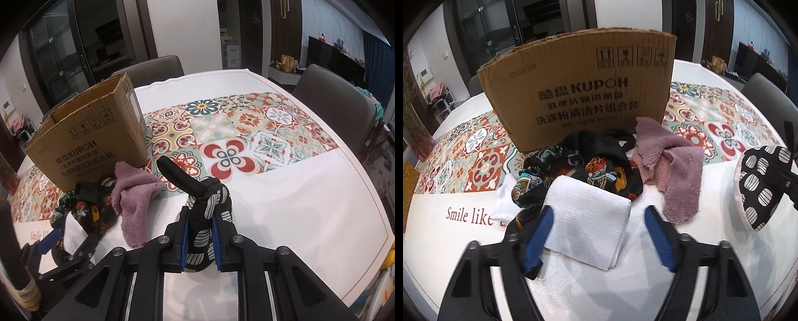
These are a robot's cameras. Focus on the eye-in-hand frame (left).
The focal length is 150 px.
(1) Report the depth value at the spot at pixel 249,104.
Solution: 15 inches
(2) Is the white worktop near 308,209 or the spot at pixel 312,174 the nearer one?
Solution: the white worktop near 308,209
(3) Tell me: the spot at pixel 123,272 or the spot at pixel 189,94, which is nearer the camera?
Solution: the spot at pixel 123,272
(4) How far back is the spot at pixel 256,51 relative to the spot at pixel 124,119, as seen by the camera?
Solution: 76 inches
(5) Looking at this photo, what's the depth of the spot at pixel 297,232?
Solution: 7 inches
